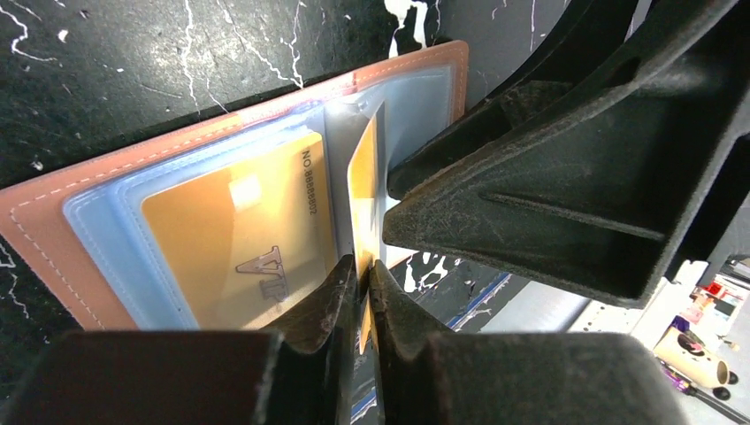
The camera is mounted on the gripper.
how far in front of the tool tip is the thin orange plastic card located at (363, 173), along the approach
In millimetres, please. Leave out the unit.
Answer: 9
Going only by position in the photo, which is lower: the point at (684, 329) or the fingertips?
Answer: The point at (684, 329).
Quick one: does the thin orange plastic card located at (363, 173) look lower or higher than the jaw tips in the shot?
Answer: Higher.
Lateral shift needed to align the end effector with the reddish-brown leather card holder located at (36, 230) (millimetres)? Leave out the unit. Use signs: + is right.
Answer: -75
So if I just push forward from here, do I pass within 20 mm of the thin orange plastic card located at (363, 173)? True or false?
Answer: False.
